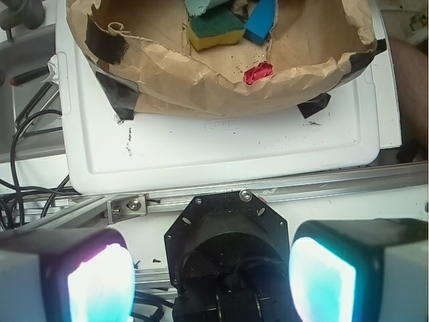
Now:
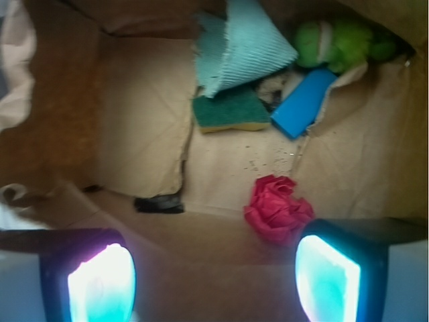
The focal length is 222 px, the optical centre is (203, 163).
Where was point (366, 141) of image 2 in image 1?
[309, 36]
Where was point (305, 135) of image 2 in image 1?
[269, 39]
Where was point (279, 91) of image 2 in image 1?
[246, 8]
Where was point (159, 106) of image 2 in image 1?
[161, 38]
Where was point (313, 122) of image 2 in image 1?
[272, 25]
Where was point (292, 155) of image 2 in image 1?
[264, 56]
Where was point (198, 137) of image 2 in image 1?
[196, 54]
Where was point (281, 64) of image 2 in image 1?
out of view
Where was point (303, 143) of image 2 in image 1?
[269, 44]
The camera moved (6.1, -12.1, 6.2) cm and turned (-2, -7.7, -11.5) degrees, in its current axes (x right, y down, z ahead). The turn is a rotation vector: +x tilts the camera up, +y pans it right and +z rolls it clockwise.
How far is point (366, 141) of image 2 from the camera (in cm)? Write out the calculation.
In image 1: (309, 36)
Lens distortion: too large to triangulate
Estimated depth ≈ 18.5 cm
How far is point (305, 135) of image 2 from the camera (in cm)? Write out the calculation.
In image 1: (269, 39)
Lens distortion: too large to triangulate
Estimated depth ≈ 19.6 cm
